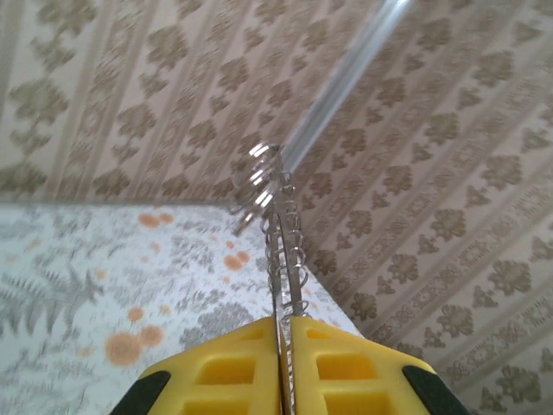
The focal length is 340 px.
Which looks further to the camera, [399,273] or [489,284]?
[399,273]

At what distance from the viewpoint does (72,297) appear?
44.2 cm

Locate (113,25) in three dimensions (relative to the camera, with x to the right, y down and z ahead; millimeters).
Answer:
(-224, -247, 451)

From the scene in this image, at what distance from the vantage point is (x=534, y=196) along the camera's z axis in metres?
0.595

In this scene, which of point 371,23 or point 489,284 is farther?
point 371,23

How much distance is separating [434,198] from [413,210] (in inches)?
1.93

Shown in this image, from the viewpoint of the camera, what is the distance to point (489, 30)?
0.634 meters

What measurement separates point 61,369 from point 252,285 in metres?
0.349

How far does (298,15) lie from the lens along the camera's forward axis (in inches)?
24.52

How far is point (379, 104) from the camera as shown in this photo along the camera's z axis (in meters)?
0.767

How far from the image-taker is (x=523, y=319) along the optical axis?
1.982 feet

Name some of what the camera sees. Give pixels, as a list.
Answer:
- keyring [263,175]

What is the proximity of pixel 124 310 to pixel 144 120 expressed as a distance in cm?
31.5

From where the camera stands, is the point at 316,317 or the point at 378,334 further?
the point at 378,334

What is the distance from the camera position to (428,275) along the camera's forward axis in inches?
27.69

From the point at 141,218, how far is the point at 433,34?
2.288ft

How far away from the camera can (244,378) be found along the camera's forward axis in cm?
7.3

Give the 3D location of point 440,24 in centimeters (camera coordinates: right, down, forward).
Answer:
(33.1, -37.7, 68.6)
